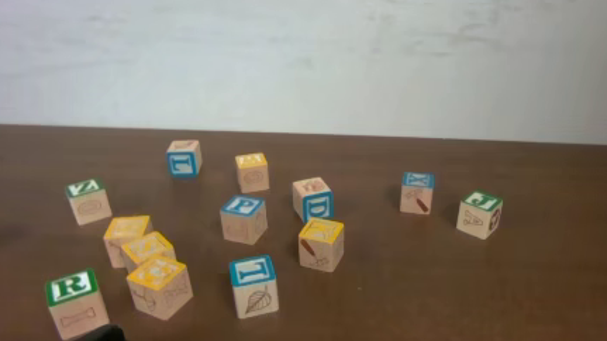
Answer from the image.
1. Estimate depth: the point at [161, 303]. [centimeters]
33.1 centimeters
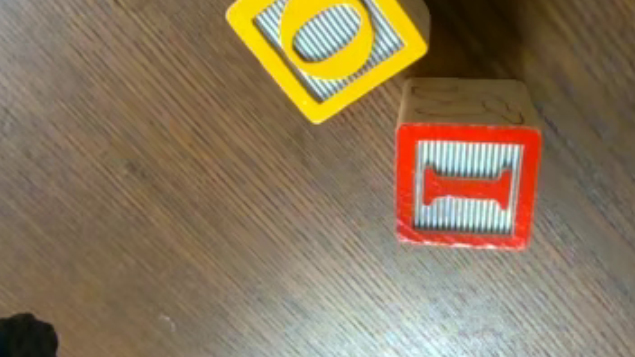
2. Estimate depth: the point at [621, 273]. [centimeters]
16.2 centimeters
